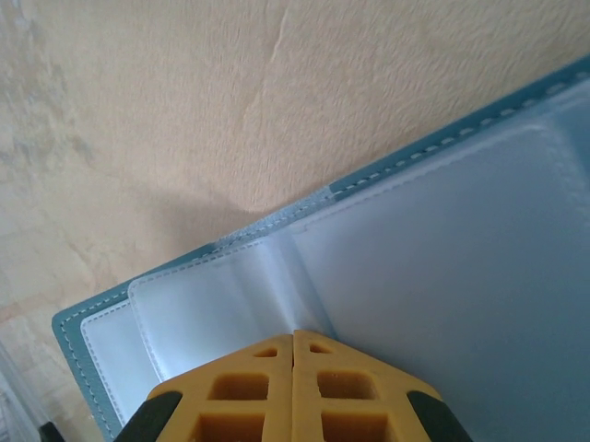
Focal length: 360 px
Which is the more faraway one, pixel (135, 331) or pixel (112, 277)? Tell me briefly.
pixel (112, 277)

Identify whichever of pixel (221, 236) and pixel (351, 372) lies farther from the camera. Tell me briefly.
My answer is pixel (221, 236).

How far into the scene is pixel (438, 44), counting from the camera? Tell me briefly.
About 6.3 cm from the camera.

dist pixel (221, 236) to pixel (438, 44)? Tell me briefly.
About 7.8 cm apart.

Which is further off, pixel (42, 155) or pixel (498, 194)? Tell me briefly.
Pixel (42, 155) is further away.

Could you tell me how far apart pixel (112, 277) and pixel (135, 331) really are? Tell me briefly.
Looks like 7.5 cm.

